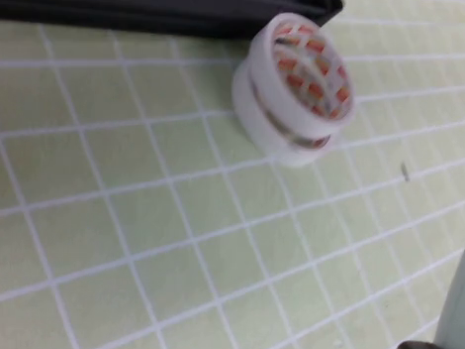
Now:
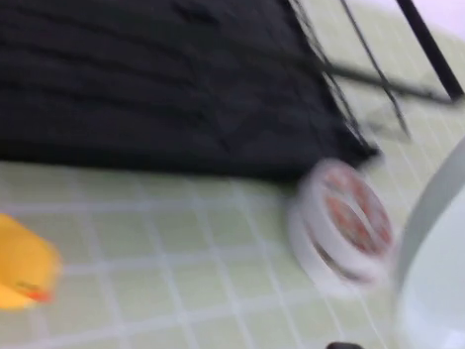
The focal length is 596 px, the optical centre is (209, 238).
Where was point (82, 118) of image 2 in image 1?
out of view
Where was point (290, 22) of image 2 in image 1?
out of view
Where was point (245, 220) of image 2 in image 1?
[183, 83]
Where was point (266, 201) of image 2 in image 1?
[209, 62]
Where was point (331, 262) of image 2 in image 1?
[281, 128]
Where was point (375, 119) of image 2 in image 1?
out of view
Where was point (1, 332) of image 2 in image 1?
out of view
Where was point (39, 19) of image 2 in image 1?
out of view
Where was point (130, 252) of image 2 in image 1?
[39, 117]
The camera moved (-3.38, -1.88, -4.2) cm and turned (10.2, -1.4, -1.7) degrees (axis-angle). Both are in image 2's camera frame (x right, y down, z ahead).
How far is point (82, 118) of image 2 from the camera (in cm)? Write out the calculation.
In image 1: out of view, so can't triangulate
Estimated depth ≈ 38.6 cm
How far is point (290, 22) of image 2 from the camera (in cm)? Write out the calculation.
In image 1: out of view, so can't triangulate
Estimated depth ≈ 63.1 cm
